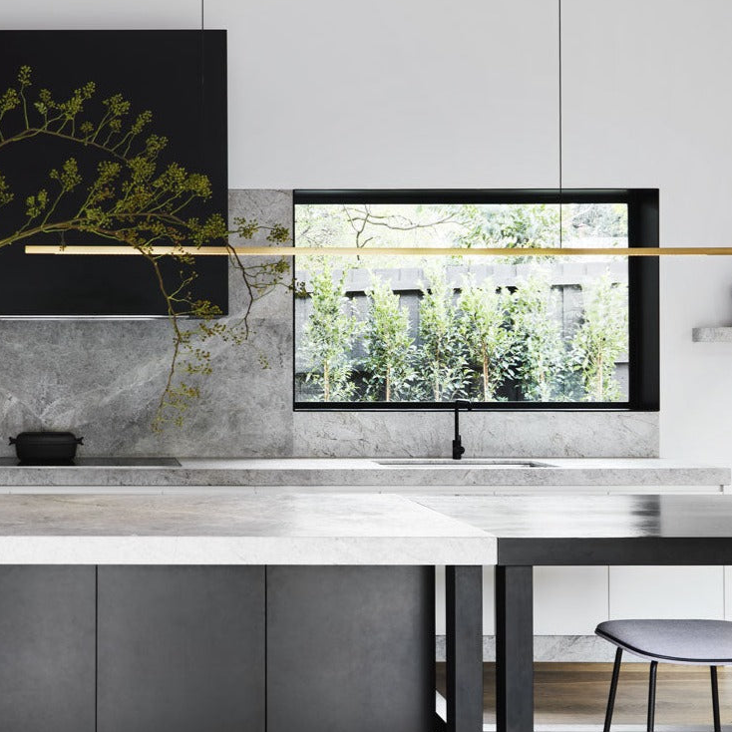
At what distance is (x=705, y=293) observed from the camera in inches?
202

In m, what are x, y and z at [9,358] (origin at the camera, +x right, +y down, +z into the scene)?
(-1.61, -0.03, 4.88)

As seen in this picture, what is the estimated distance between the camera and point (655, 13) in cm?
512

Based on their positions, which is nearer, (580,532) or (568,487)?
(580,532)

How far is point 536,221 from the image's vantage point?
520cm

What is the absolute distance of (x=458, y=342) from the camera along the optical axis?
520 centimetres

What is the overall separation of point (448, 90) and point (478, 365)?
50.2 inches

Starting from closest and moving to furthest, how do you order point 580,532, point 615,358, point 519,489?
1. point 580,532
2. point 519,489
3. point 615,358

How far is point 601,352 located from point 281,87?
76.1 inches

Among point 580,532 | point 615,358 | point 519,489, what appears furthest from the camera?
point 615,358

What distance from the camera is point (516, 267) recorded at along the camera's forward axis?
5.18m

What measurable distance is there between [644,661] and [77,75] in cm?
344

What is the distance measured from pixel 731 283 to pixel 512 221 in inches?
40.9

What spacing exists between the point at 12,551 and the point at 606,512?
152cm

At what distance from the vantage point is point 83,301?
4529mm

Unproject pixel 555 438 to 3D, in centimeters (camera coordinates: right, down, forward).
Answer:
(87, 33, 510)

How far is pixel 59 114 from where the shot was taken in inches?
178

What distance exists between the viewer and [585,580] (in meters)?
4.28

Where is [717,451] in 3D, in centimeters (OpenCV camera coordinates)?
(162, 40, 514)

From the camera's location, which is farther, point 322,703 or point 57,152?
point 57,152

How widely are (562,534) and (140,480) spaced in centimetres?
226

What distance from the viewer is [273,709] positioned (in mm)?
2705

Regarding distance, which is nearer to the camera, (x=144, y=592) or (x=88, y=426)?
(x=144, y=592)
